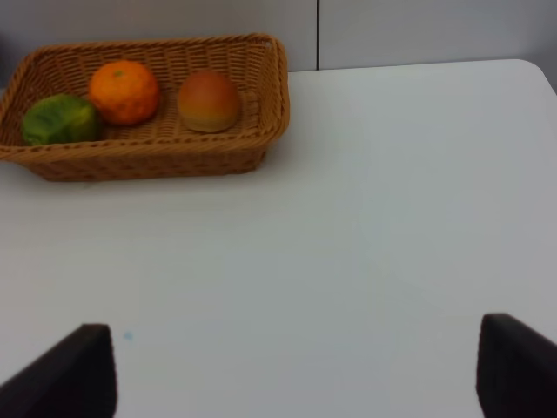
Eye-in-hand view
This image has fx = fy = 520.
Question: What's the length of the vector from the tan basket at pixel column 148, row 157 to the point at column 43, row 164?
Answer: Roughly 10.4 centimetres

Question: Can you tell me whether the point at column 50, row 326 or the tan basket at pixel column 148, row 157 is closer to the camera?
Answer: The point at column 50, row 326

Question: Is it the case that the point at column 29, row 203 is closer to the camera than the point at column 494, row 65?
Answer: Yes

